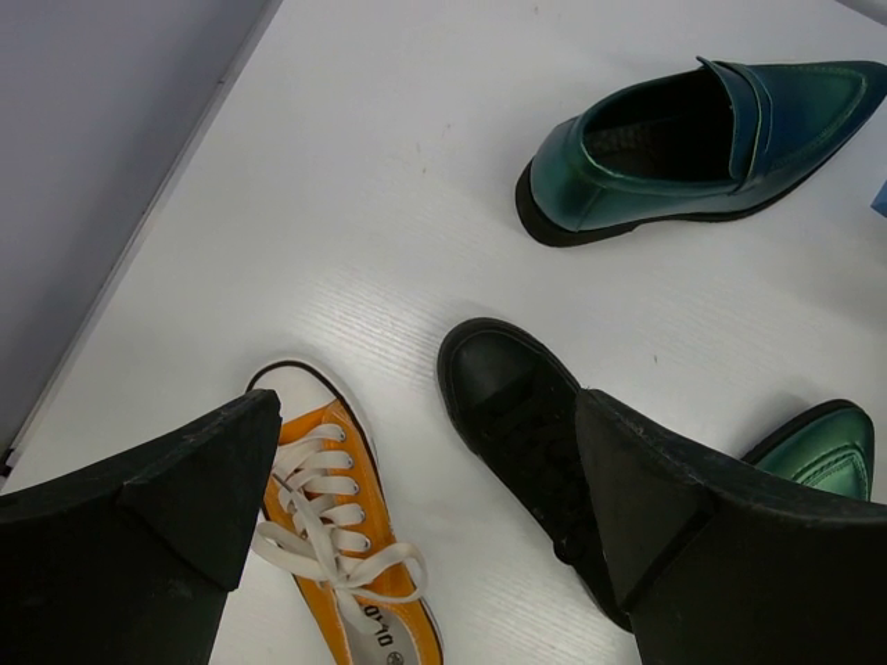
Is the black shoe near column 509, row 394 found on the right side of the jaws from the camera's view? Yes.
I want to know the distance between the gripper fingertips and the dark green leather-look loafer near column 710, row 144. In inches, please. My estimate: 12.9 in.
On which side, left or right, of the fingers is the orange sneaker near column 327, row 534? Pretty sure it's left.
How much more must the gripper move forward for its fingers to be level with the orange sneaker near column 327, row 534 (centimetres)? The orange sneaker near column 327, row 534: 2.8 cm.
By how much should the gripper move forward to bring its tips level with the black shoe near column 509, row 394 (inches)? That'd be 4.5 in.
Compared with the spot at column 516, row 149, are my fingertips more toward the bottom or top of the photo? The fingertips are closer to the bottom edge than the spot at column 516, row 149.
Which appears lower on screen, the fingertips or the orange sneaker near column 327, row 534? The orange sneaker near column 327, row 534 is lower in the photo.
